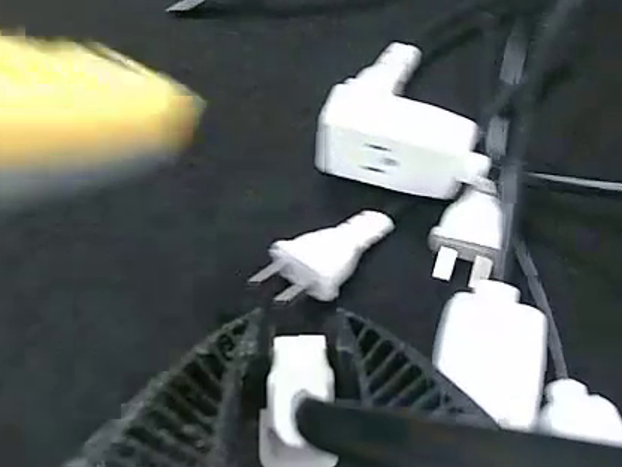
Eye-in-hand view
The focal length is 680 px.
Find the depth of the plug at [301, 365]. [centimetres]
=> 12
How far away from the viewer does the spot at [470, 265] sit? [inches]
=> 9
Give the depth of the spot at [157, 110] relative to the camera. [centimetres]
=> 8
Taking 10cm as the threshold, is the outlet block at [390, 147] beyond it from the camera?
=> Yep
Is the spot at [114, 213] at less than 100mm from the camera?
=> Nope
